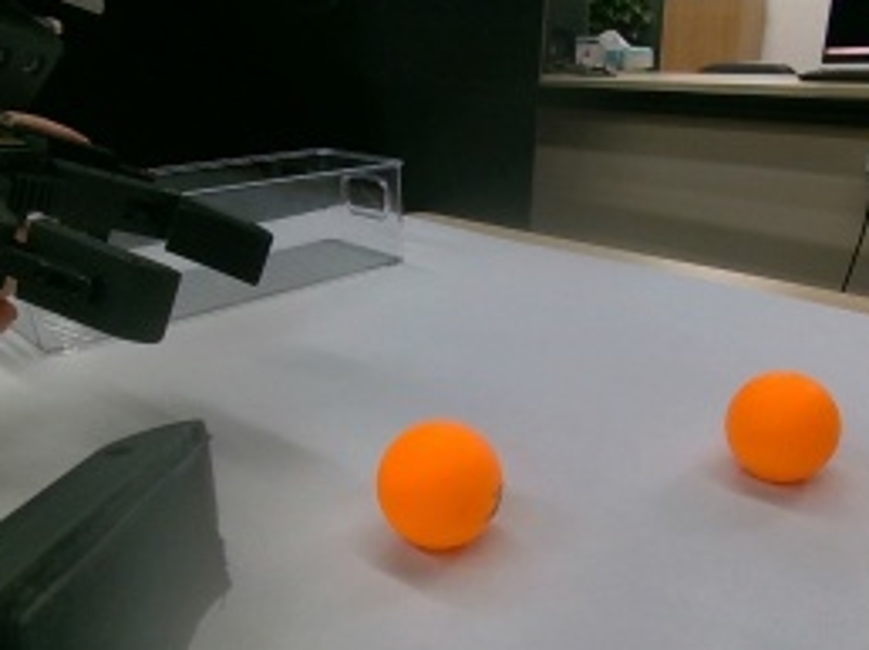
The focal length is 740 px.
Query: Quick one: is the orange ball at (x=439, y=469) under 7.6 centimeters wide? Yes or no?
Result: yes
